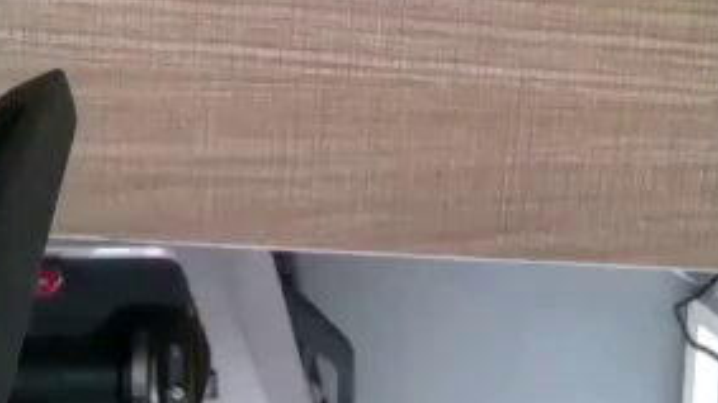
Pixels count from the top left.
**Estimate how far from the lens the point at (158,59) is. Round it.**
11 inches.

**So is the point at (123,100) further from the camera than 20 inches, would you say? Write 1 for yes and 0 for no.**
0

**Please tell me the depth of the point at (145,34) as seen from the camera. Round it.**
11 inches.

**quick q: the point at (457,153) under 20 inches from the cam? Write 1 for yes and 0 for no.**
1

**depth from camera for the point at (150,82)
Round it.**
11 inches.

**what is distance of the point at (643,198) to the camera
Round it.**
12 inches.

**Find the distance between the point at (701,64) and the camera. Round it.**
11 inches.

